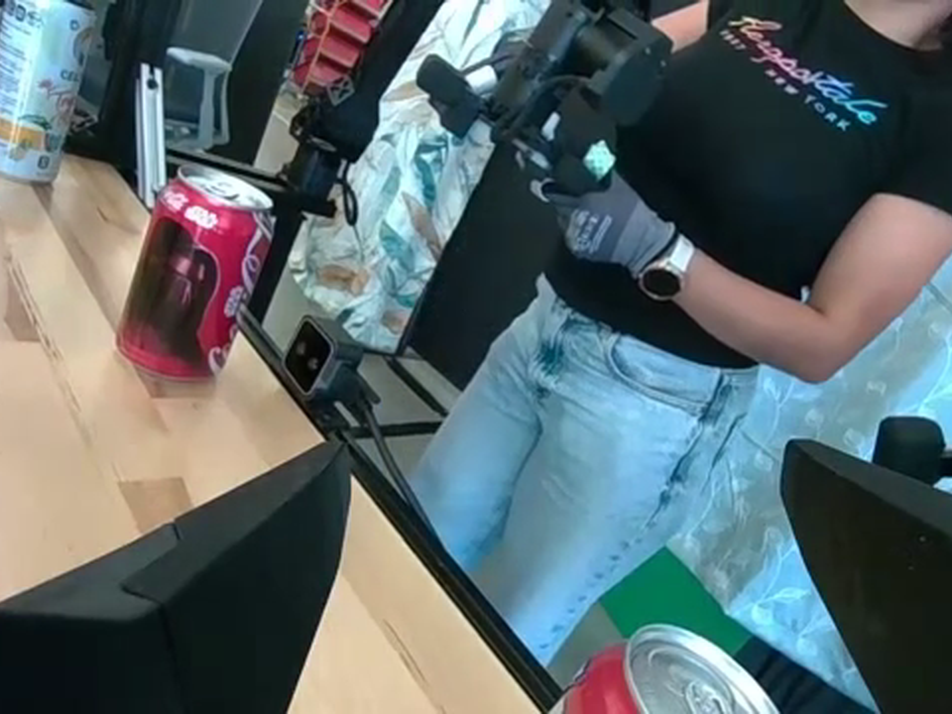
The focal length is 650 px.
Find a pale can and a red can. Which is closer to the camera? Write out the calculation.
Pale can: pixel (36, 98), depth ~ 51.8 cm
Red can: pixel (207, 240), depth ~ 36.9 cm
Depths: 36.9 < 51.8
Answer: red can
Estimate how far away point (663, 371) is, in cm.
67.3
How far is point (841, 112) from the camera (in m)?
0.573
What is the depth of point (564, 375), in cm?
72.2
